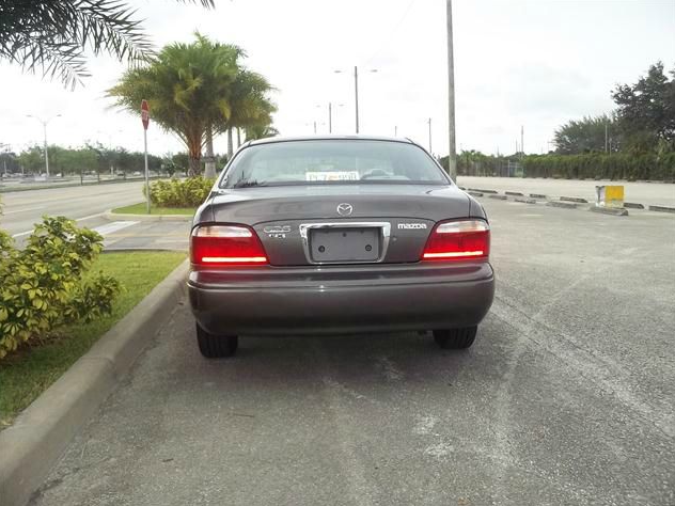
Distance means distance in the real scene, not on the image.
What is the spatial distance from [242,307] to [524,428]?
5.14ft

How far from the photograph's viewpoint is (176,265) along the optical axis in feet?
24.4

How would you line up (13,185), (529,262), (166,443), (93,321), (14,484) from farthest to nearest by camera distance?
1. (13,185)
2. (529,262)
3. (93,321)
4. (166,443)
5. (14,484)

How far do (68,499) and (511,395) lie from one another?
2.30m

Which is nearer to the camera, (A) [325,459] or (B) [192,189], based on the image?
(A) [325,459]

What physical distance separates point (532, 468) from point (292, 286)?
147cm

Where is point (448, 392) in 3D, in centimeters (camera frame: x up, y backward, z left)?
(-80, -363, -63)

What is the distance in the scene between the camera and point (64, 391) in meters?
3.20

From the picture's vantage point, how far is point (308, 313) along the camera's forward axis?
3379 mm

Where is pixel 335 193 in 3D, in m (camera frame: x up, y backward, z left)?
(0.34, -3.59, 0.01)

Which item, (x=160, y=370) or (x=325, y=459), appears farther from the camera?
(x=160, y=370)

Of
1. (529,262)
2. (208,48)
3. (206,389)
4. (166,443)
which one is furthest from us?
(208,48)

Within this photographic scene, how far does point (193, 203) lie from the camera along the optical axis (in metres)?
17.7

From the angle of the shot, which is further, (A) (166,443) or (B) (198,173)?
(B) (198,173)

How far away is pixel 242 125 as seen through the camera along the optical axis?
24499 millimetres

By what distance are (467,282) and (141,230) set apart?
419 inches

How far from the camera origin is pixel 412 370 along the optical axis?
399 cm

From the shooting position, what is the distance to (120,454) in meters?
2.88

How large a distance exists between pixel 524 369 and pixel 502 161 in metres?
71.3

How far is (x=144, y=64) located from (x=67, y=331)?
77.0 inches

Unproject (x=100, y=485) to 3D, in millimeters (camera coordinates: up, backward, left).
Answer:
(-956, -2611, 974)

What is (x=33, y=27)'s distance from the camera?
3366 millimetres

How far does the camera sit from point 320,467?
2739mm
